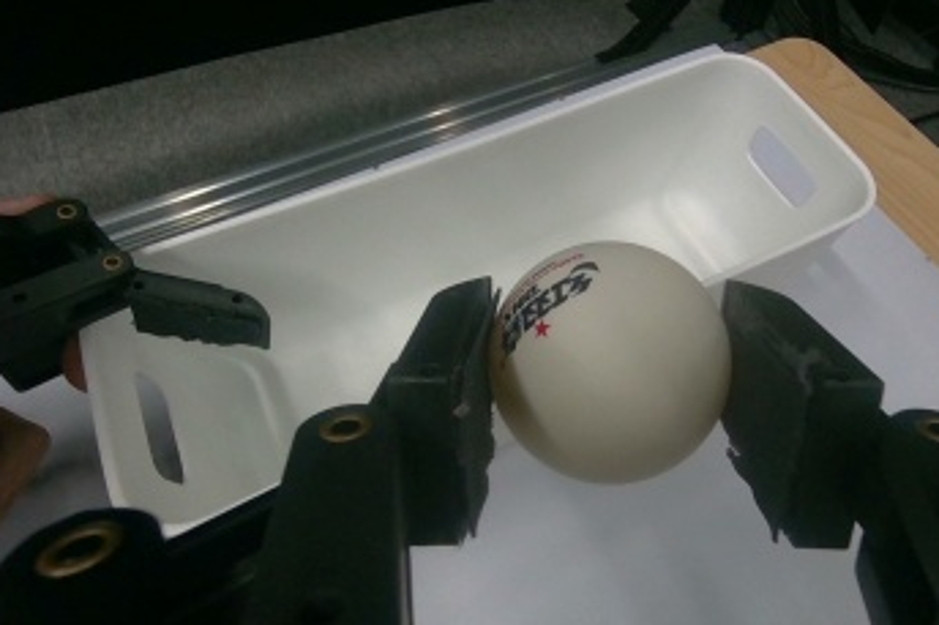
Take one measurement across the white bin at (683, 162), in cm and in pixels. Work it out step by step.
Real size: about 27.8 cm
Edge pixels: (95, 419), (810, 111)
Size in the image = sqrt((810 - 95)^2 + (419 - 111)^2) = 779 px
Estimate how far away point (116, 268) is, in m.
0.176
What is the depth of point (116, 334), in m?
0.191
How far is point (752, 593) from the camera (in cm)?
24.5
